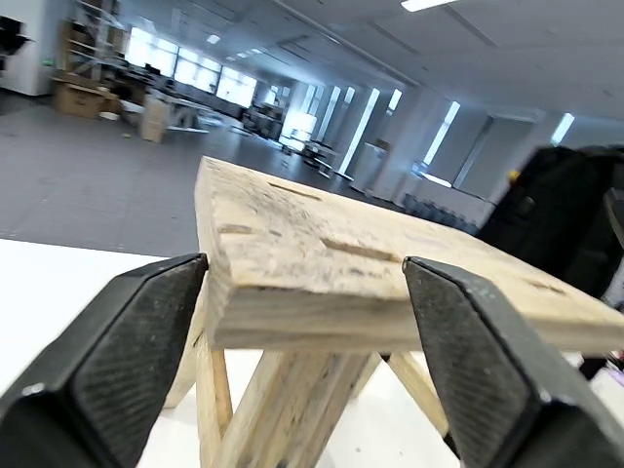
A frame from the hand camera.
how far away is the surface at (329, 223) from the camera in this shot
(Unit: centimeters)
~14.5 cm
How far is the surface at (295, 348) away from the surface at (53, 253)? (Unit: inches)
~17.7 in
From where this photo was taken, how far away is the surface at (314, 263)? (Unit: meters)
~0.096 m
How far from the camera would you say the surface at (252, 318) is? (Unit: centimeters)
~7.7 cm
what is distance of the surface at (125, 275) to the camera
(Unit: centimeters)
~7.2 cm
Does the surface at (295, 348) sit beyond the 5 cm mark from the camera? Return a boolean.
True
